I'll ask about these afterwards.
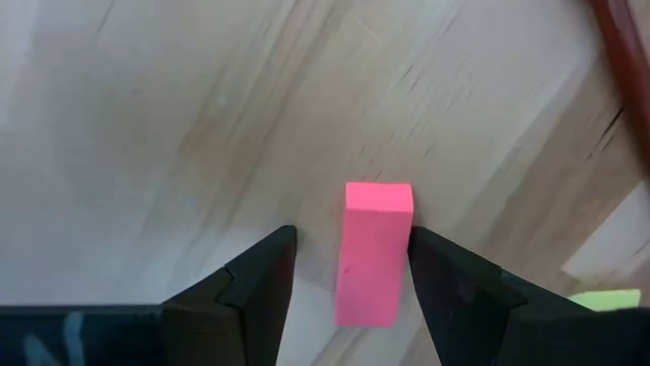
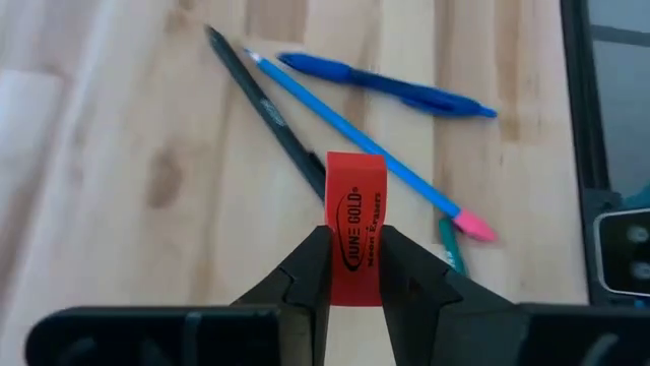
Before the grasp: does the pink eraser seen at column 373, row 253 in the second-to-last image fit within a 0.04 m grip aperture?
yes
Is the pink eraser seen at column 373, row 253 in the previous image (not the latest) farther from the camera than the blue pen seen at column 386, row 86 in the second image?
no
